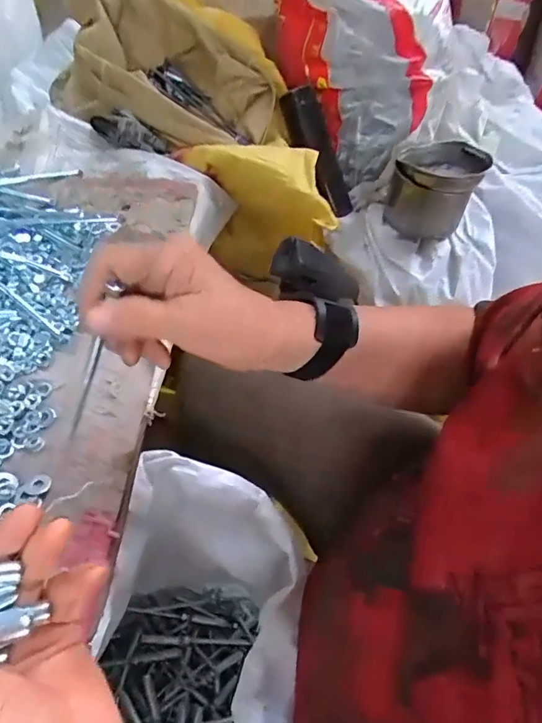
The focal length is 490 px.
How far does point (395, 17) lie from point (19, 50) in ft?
2.512

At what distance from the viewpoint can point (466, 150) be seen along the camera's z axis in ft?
2.859

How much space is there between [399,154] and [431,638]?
0.841 m

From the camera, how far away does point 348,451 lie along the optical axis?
1.683 ft

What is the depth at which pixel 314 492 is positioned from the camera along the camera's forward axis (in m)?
0.523

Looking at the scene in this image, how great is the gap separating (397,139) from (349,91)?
129 millimetres

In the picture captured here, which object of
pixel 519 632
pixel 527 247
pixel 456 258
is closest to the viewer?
pixel 519 632

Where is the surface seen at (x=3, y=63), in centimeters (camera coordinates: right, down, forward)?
(-56.3, -62.7, 103.9)

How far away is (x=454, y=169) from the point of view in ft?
2.820

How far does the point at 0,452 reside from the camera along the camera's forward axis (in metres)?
0.384

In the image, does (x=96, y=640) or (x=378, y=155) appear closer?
(x=96, y=640)

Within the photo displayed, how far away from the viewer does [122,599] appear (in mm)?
435

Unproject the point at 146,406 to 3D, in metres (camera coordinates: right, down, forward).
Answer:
(-0.108, 0.039, 0.425)

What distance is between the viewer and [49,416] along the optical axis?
40.7 cm

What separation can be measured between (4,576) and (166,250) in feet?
0.634

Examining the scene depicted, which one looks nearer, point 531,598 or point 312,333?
point 531,598

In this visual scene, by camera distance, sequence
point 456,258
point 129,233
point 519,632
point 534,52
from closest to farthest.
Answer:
point 519,632 < point 129,233 < point 456,258 < point 534,52

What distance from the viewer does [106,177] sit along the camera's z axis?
2.012ft

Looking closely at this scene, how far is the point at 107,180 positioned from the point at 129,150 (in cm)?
7.1

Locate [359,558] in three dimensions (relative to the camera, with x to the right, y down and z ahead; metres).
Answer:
(0.063, 0.139, 0.350)

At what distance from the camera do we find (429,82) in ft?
2.906

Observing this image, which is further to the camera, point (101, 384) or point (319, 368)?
point (101, 384)

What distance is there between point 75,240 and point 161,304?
0.311 metres
